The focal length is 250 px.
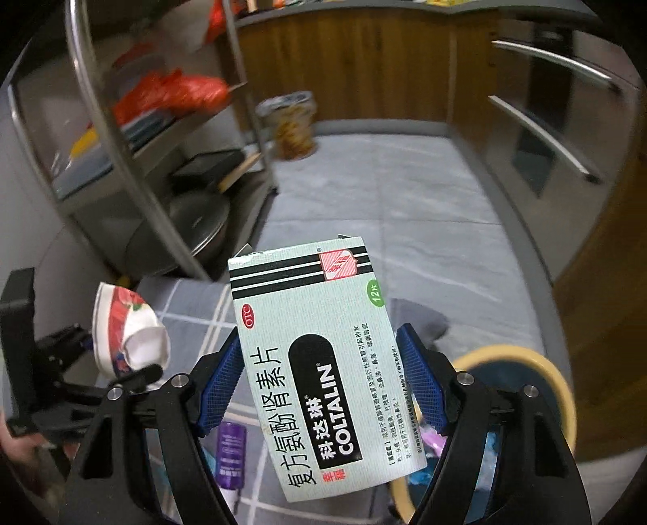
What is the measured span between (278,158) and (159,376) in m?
1.202

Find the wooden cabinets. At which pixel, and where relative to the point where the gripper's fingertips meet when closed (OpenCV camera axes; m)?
(344, 61), offset (0.099, -1.058, 0.789)

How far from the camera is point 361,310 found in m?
0.110

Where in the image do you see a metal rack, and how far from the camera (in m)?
[121, 162], 0.252 m

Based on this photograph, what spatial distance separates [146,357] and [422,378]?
0.208m

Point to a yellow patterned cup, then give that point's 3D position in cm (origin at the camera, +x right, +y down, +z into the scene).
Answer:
(293, 125), at (-13.7, -63.8, 99.0)

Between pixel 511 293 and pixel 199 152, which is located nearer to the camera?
pixel 511 293

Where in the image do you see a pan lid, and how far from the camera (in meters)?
(194, 226), 0.515 meters

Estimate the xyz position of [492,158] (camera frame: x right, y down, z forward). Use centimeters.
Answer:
(63.0, -40.8, 70.9)

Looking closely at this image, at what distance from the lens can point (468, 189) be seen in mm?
856

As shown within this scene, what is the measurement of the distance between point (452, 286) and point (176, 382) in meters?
0.664

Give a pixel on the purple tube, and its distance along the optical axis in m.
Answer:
(231,448), 0.216 m

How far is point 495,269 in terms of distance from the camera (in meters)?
0.609

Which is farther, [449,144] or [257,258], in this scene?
[449,144]

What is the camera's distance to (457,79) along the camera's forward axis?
2.680 ft

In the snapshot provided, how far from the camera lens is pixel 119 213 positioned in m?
0.578

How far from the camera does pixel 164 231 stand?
0.368 metres

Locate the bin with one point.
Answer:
(538, 364)

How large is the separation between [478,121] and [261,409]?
3.742ft

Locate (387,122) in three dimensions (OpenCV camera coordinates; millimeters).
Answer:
(349, -795, 1172)

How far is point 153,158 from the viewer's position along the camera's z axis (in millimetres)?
315

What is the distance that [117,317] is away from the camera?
16.1 centimetres

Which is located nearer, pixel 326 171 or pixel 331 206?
pixel 331 206
